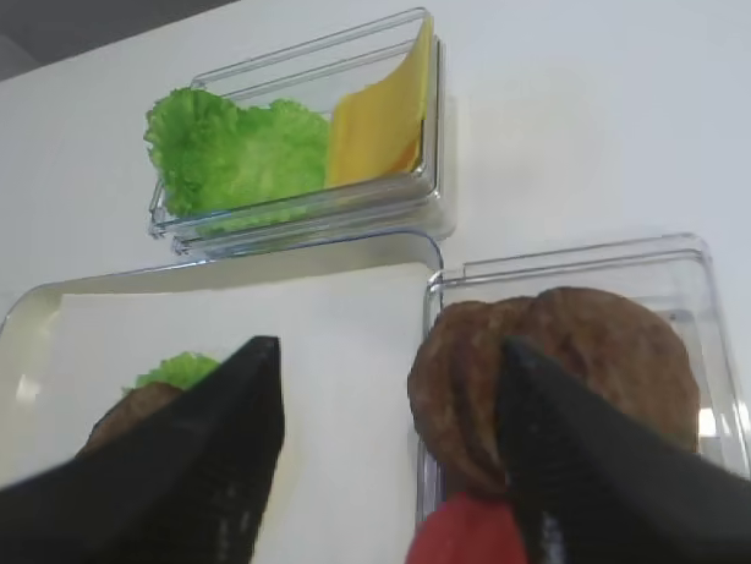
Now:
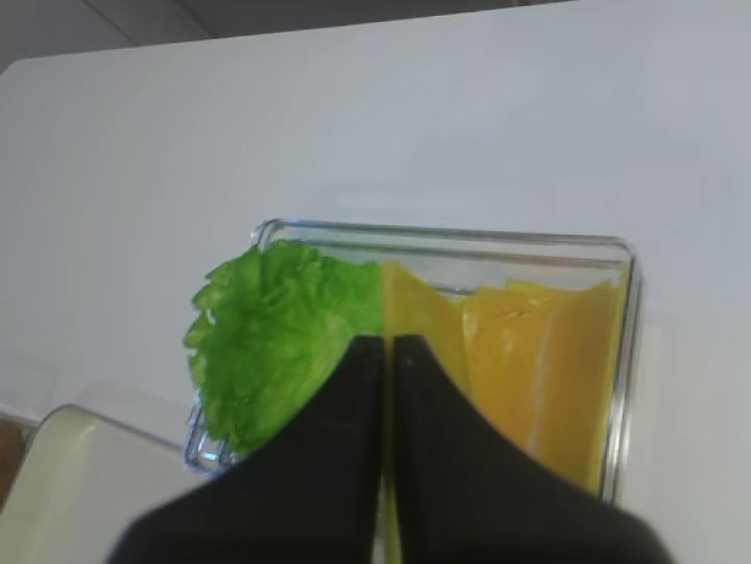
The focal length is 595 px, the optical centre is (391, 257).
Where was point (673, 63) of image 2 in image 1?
out of view
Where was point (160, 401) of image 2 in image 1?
[115, 269]
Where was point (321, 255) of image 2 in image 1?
[235, 105]
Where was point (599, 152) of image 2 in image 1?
[420, 23]
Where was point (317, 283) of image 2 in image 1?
[235, 122]
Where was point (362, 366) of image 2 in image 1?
on the gripper
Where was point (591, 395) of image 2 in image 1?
[419, 93]
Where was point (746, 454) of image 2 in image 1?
[526, 142]
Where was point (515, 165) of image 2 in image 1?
[367, 45]
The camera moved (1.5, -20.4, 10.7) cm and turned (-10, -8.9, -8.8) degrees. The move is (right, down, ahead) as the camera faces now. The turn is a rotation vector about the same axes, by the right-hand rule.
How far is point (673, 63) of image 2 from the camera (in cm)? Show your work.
Same point in image 1: out of view, so can't triangulate
Depth by eye ≈ 33.6 cm
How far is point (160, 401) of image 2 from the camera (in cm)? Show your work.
Same point in image 1: (115, 269)
Lens distortion: small
With the camera's turn undone = (115, 269) rotated by (10, 8.9, 8.8) degrees = (226, 133)
Parallax in y = 133 − 401 = -268 px
Pixels from centre = 133 − 257 = -124 px
Depth = (focal length × move down − pixels from centre × move ahead) / parallax = (595 × (-20.4) − (-124) × 10.7) / (-268) = (-12138 − (-1326.8)) / (-268) = -10811.2 / (-268) = 40.3 cm
